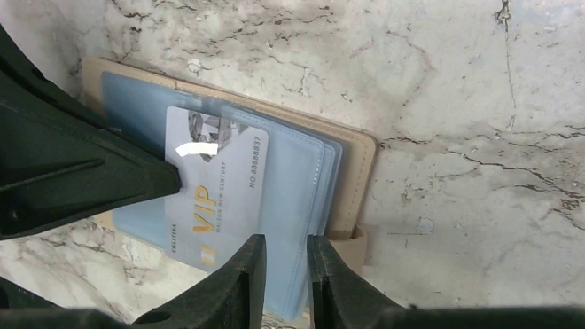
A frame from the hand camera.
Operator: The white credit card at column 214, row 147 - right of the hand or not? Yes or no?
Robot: No
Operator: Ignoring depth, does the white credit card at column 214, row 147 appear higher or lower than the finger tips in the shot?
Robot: The white credit card at column 214, row 147 is higher in the shot.
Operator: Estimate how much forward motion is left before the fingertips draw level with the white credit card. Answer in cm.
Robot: 5.1 cm in the pointing direction.
